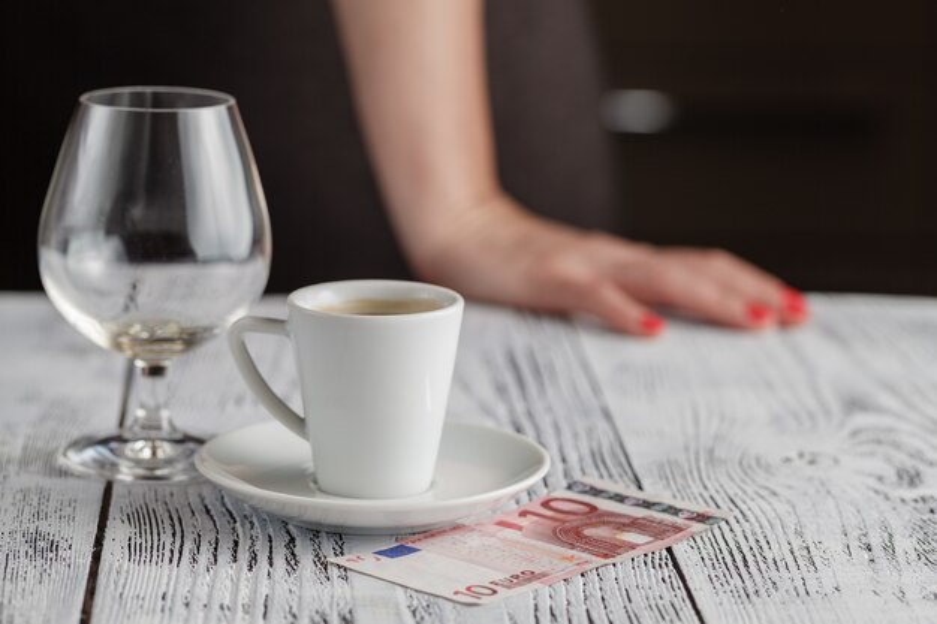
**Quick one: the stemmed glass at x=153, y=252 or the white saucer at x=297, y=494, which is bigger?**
The stemmed glass

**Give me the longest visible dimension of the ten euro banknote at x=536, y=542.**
0.136 m

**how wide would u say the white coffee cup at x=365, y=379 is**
0.067 m

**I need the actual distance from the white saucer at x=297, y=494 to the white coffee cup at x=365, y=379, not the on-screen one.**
0.053 m

